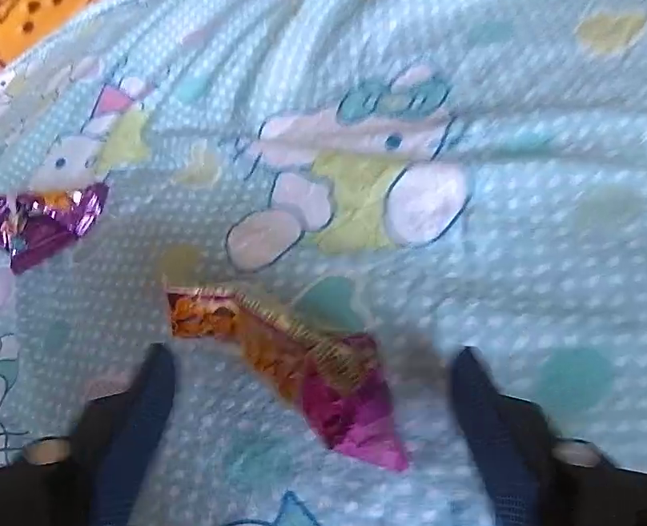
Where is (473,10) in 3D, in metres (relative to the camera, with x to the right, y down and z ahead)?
(0.071, -0.116, 0.199)

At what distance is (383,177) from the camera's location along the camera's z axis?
0.571 feet

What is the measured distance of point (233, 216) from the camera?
19.7 cm

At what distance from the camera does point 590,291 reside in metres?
0.13

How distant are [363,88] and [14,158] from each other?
0.799 feet

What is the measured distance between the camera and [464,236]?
15.2 centimetres

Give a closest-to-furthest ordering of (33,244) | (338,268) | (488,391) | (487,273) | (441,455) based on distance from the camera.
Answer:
(488,391) → (441,455) → (487,273) → (338,268) → (33,244)

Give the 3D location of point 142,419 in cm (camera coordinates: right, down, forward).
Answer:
(-3.7, 3.2, 9.2)

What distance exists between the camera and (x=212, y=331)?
0.482ft

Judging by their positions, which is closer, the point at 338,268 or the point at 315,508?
the point at 315,508

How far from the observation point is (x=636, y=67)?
150 mm

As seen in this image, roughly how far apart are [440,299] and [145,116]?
202 mm

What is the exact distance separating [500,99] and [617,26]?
6.6 cm

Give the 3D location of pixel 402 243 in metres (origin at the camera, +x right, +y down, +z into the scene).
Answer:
(0.026, -0.006, 0.160)

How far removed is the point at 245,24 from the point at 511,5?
16.0 centimetres

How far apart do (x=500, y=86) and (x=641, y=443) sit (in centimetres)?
13.9

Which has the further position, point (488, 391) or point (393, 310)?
point (393, 310)

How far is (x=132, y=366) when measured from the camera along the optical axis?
170 millimetres

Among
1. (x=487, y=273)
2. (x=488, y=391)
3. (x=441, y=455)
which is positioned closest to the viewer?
(x=488, y=391)

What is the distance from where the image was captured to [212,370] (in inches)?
6.15

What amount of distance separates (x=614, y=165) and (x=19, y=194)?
0.26m

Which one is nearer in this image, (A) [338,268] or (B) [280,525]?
(B) [280,525]

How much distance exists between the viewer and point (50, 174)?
0.830ft
